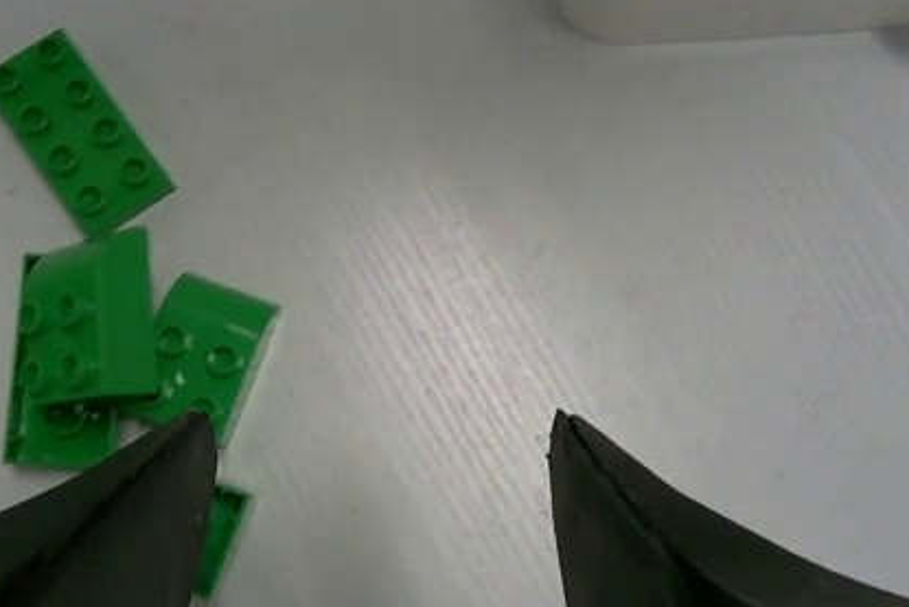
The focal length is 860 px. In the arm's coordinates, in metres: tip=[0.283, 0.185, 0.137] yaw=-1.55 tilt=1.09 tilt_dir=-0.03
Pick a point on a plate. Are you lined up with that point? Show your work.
Plate: at (77, 130)
Going straight down, the gripper lands at: (358, 470)
Offset right in the image ≈ -0.091 m
Offset up in the image ≈ 0.104 m
Image right, in the arm's axes = (cos(yaw), sin(yaw)) = (cos(-1.55), sin(-1.55)) = (0.021, -1.000)
Image up, in the arm's axes = (-sin(yaw), cos(yaw)) = (1.000, 0.021)
Move = offset right × image right + offset up × image up = -0.091 × (0.021, -1.000) + 0.104 × (1.000, 0.021) = (0.102, 0.093) m
Goal = tip + move = (0.283, 0.185) + (0.102, 0.093) = (0.385, 0.278) m
Distance to move = √(0.102² + 0.093²) = 0.138 m
Lined up (within 0.02 m)? 0.138 ≥ 0.02, so no
